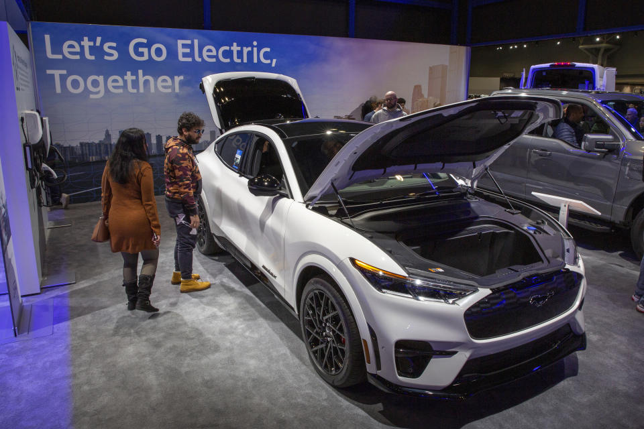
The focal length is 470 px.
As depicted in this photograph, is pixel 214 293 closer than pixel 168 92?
Yes

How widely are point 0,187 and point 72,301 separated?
1171 millimetres

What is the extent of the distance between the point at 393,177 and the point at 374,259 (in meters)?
1.28

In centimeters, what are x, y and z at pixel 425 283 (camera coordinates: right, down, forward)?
(52, 35, 237)

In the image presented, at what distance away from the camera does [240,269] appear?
4.89m

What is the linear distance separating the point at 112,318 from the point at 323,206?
2.11 m

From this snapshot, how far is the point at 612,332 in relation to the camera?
364 cm

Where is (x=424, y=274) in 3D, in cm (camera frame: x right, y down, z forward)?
(52, 30, 241)

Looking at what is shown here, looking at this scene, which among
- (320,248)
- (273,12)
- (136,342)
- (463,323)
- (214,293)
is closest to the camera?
(463,323)

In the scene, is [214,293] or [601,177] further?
[601,177]

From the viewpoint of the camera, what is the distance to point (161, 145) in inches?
329

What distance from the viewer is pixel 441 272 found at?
8.08 feet

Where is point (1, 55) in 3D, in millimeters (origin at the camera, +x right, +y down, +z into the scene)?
(-2585, -1283, 3822)

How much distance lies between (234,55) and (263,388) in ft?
23.3

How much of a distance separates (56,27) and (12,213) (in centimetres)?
446

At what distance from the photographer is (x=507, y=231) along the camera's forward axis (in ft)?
10.7

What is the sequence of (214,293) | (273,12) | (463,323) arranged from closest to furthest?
(463,323) < (214,293) < (273,12)

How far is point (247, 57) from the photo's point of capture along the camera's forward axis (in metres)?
8.81

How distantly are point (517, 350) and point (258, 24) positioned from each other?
9.10 metres

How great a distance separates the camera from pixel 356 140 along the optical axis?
2676mm

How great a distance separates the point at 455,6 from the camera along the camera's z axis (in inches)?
480

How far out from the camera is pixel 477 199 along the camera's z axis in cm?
361

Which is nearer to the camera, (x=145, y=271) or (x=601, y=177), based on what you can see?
(x=145, y=271)
